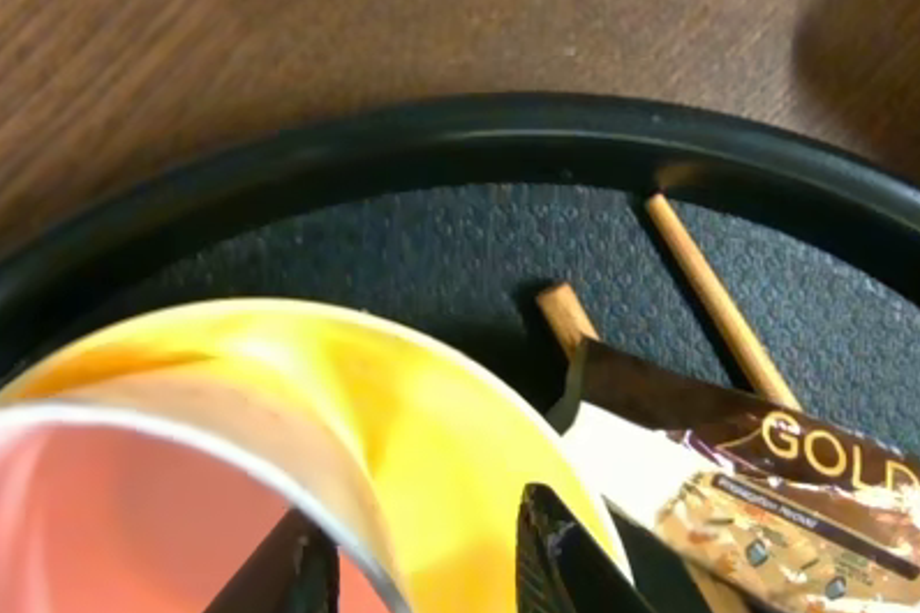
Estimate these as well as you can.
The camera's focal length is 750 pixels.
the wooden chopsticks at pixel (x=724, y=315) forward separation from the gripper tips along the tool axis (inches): 3
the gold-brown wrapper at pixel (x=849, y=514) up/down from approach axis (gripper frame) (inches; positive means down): 1
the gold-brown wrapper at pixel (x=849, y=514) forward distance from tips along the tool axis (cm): 3
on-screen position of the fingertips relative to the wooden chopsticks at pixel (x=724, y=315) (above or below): below
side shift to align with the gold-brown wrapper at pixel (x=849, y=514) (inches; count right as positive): 3
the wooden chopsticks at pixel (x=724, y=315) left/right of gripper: right
